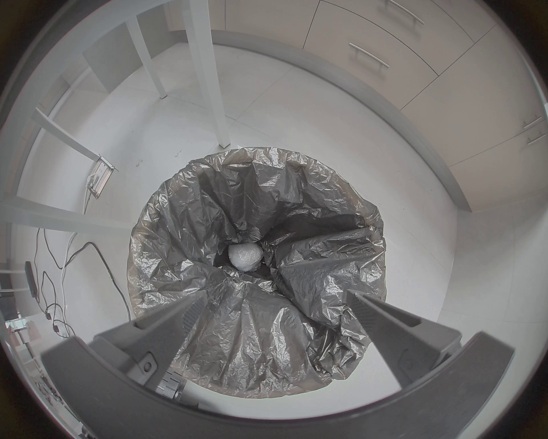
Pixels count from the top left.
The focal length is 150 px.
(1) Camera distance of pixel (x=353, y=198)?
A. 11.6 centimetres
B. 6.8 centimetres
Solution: A
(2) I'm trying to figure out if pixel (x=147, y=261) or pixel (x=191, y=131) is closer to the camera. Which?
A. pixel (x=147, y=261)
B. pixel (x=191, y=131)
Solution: A
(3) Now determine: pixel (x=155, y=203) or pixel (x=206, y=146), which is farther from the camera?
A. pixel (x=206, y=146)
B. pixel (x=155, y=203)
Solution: A
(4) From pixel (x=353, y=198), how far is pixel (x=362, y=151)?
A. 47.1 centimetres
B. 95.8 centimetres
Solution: A
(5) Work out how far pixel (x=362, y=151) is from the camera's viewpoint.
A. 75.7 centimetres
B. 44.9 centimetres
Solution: B
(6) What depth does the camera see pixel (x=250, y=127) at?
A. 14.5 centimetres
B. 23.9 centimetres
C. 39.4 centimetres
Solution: C
